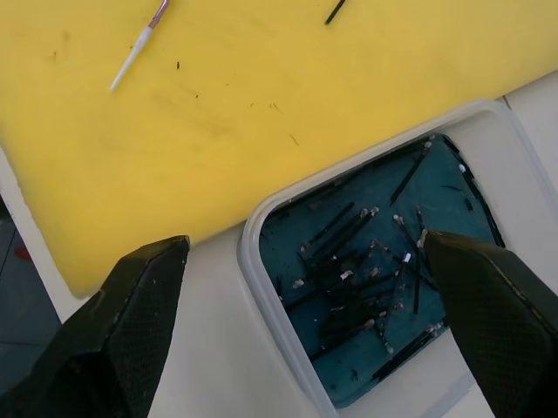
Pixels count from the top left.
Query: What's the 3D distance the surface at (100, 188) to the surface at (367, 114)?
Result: About 17.6 centimeters
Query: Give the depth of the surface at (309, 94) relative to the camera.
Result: About 22.7 centimeters
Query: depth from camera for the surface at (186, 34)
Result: About 20.6 centimeters
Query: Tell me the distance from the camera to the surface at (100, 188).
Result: About 18.0 centimeters
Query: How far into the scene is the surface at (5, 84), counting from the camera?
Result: About 17.3 centimeters
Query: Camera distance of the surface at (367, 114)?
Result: About 23.9 centimeters
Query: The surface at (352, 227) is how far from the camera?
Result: About 22.2 centimeters
